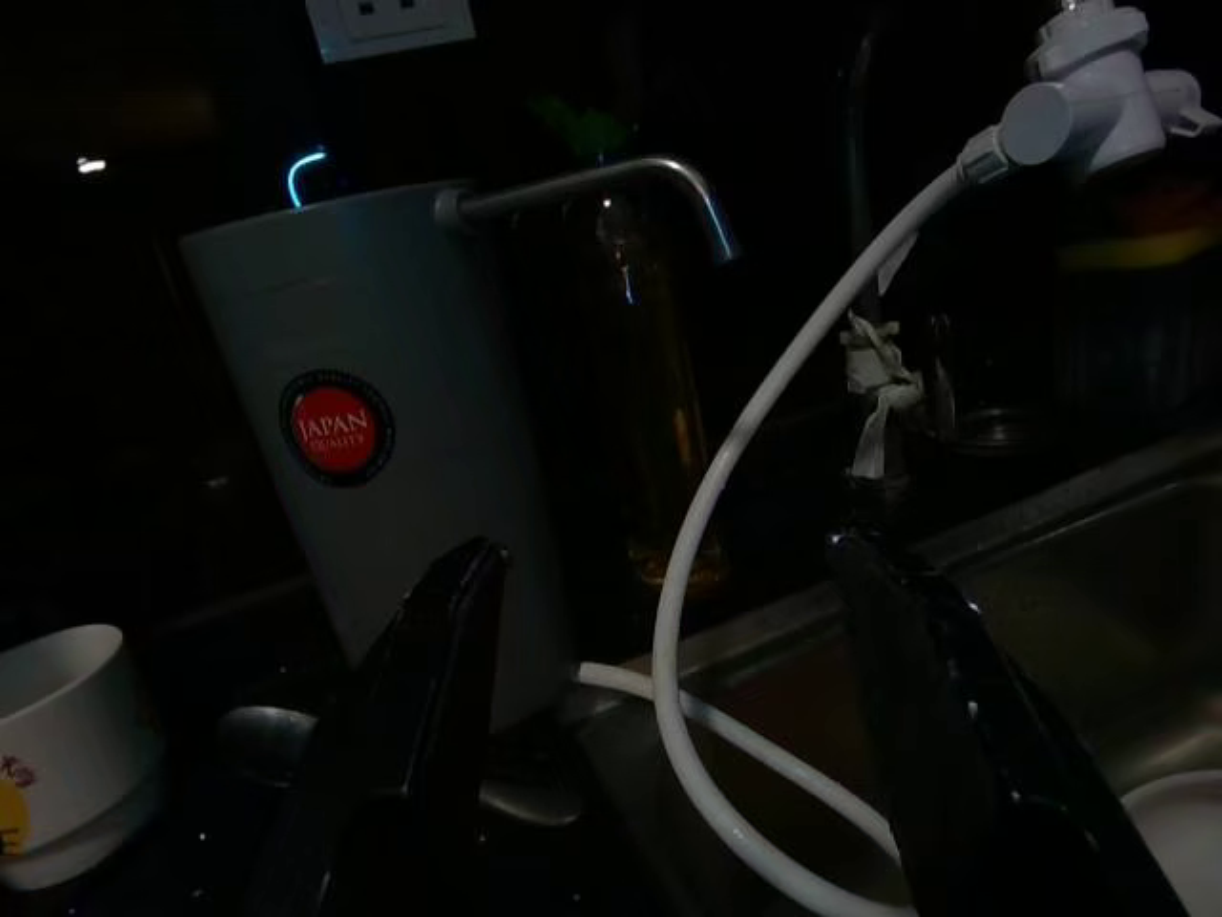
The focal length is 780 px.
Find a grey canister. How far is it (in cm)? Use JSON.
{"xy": [392, 442], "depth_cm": 29.8}
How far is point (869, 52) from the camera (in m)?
0.418
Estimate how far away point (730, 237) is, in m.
0.257
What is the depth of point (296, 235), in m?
0.271
